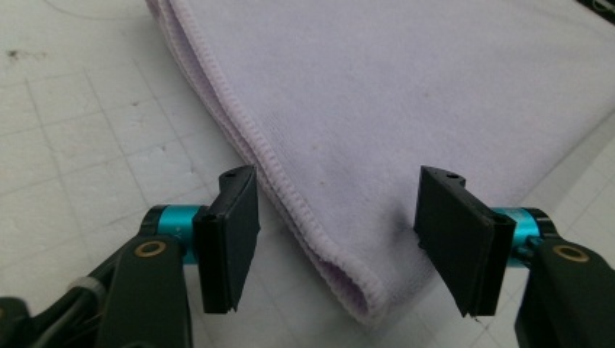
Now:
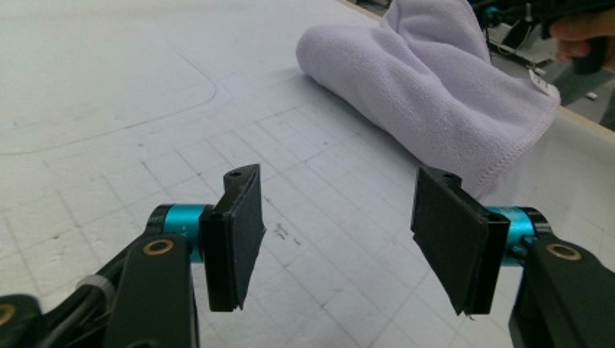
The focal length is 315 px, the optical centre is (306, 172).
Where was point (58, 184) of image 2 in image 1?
[135, 55]
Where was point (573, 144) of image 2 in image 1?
out of view
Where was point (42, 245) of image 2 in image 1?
[123, 109]
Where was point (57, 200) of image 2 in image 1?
[134, 70]
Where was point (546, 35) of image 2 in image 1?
out of view
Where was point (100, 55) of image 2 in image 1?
out of view
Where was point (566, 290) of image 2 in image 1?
on the gripper
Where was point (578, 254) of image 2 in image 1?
on the gripper
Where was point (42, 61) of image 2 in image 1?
out of view
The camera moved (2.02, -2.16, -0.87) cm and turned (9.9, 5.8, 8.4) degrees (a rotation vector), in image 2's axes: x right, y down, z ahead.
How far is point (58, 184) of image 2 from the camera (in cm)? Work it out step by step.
Same point in image 1: (135, 55)
Lens distortion: small
Without the rotation = (135, 55) rotated by (-9.9, -5.8, -8.4) degrees = (88, 137)
Parallax in y = 137 − 184 = -47 px
Pixels from centre = 137 − 172 = -35 px
Depth = (focal length × move down − pixels from centre × move ahead) / parallax = (315 × (-2.16) − (-35) × (-0.87)) / (-47) = (-680.4 − 30.45) / (-47) = -710.85 / (-47) = 15.1 cm
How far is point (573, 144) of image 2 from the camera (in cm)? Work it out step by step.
Same point in image 1: out of view, so can't triangulate
Depth by eye ≈ 32.0 cm
